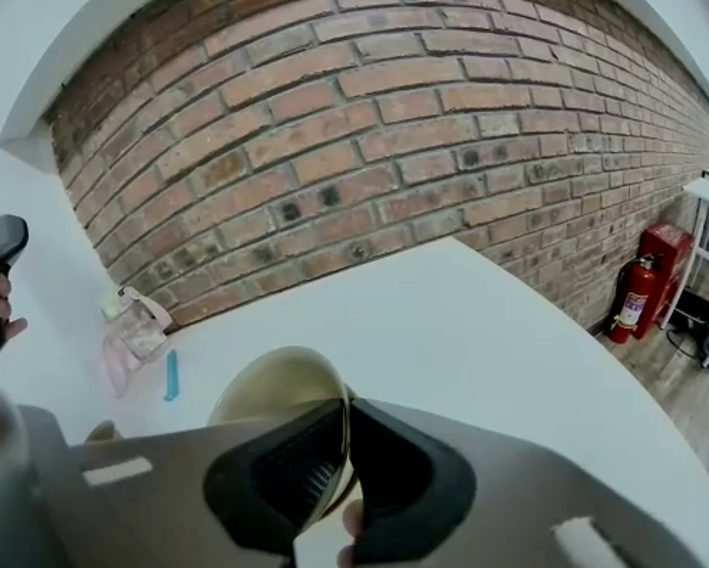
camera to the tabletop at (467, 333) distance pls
Roughly 22.6 centimeters

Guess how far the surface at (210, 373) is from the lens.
Roughly 28.5 centimeters

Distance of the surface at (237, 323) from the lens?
Roughly 39.5 centimeters

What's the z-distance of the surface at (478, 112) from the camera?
Roughly 32.6 centimeters

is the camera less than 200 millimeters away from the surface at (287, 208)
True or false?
False

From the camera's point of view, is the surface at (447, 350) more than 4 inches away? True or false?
True

